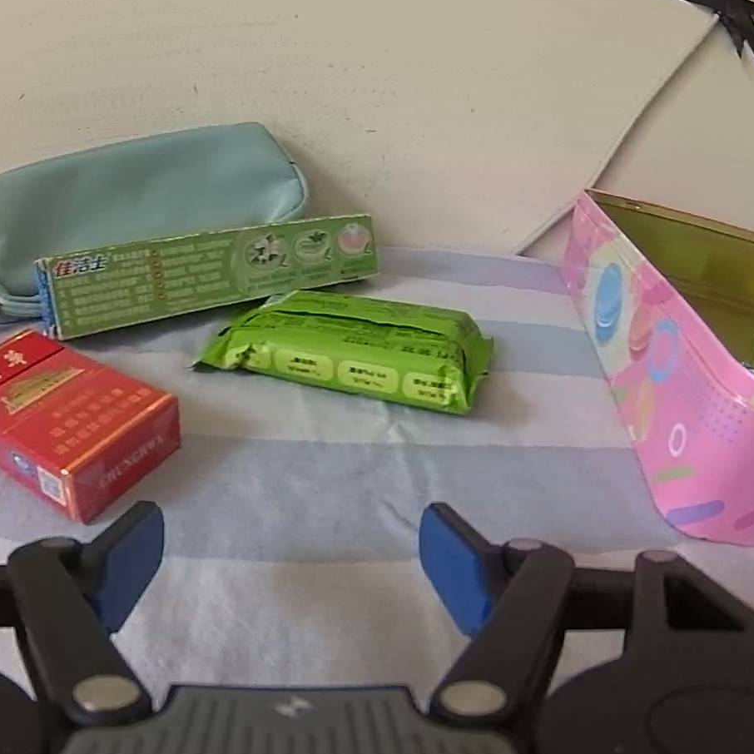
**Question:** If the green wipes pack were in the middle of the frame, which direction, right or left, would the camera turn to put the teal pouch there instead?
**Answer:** left

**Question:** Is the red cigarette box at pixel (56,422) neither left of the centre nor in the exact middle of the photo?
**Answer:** no

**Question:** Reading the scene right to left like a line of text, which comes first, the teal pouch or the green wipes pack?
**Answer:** the green wipes pack

